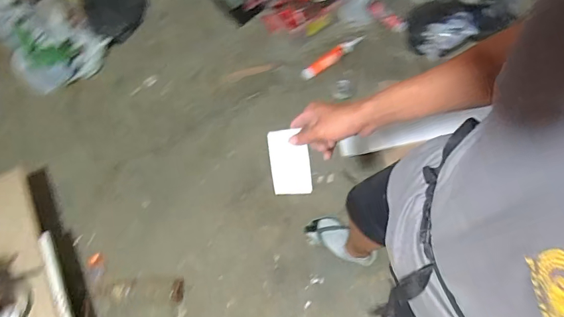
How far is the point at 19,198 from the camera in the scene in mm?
1691

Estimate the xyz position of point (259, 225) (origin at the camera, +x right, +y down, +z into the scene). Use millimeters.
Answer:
(-91, 276, 1603)

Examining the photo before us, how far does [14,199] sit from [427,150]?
1.75 metres

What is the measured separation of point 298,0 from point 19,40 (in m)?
1.39

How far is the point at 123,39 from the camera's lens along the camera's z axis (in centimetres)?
198.3

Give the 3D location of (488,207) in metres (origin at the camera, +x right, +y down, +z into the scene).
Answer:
(0.173, 0.041, 0.328)

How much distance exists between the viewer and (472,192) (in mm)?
358

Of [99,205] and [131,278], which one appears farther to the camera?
[99,205]

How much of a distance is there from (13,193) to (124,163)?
1.607 feet

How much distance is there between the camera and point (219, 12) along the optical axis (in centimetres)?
184.4

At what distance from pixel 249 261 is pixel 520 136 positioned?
1402mm

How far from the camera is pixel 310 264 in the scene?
153.3cm

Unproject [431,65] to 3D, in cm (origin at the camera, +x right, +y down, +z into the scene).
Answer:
(64.5, -40.2, 168.4)

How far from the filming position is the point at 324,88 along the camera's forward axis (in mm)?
1724

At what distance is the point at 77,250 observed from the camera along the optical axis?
5.544 ft

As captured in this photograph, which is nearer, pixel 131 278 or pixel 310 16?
pixel 131 278

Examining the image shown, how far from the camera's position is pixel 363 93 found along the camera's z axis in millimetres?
1704

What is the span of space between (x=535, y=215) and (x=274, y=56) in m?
1.57

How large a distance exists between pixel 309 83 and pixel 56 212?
1.32m

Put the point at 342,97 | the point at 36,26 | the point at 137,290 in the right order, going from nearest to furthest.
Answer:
the point at 137,290 → the point at 342,97 → the point at 36,26

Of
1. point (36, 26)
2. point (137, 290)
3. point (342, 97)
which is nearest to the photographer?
point (137, 290)

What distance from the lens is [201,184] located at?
1.64 m

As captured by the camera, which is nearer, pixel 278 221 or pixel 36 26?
pixel 278 221
